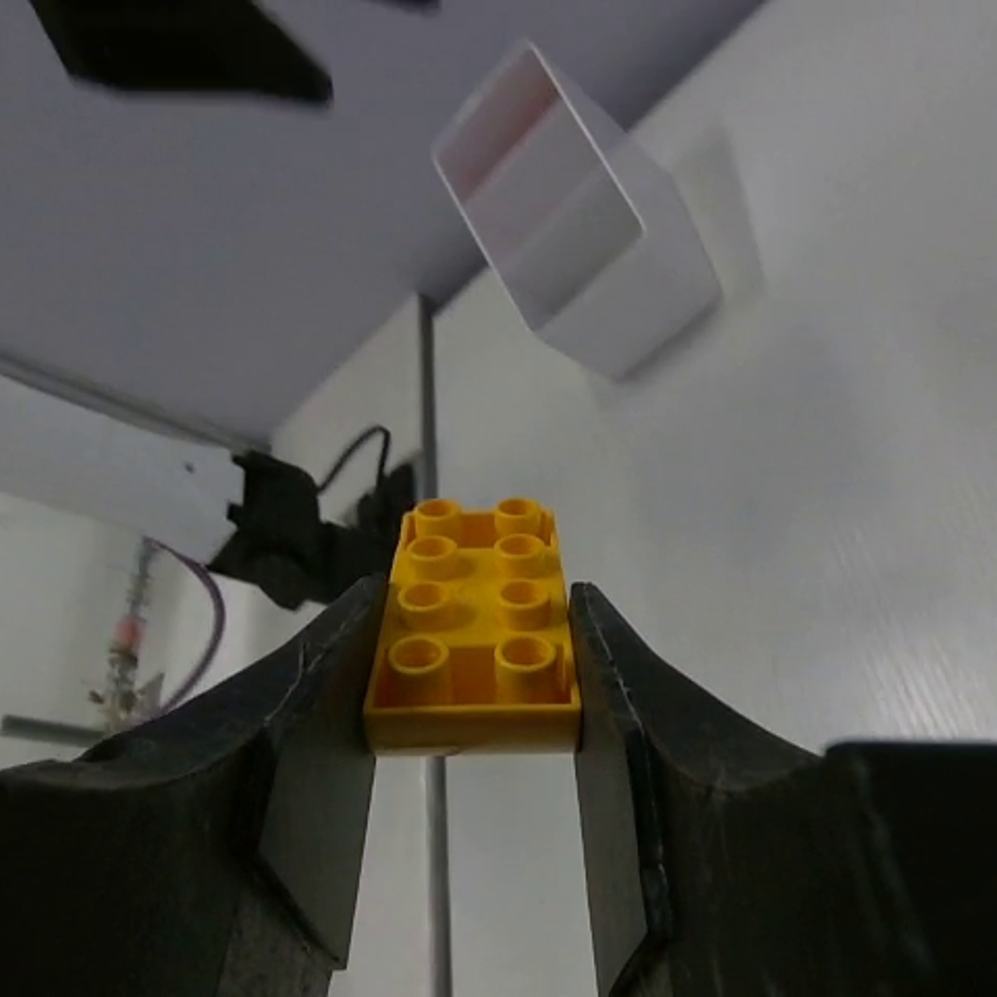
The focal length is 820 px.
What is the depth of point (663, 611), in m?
0.434
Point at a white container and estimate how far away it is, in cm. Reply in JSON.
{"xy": [582, 227], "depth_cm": 48.5}
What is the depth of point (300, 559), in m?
0.561
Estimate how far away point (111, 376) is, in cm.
85.5
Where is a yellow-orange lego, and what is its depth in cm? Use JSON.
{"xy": [476, 659], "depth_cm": 12.9}
